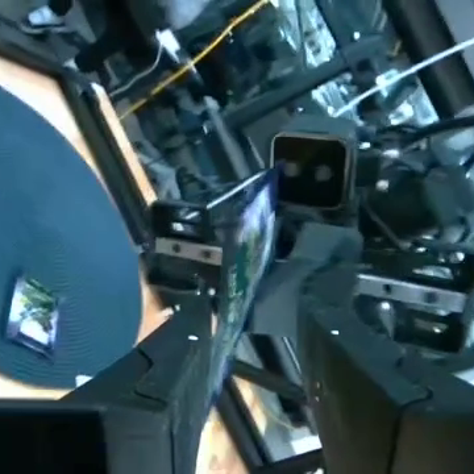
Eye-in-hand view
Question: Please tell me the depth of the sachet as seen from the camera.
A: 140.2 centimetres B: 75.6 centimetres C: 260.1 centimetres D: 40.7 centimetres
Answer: D

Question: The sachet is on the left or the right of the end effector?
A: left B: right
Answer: A

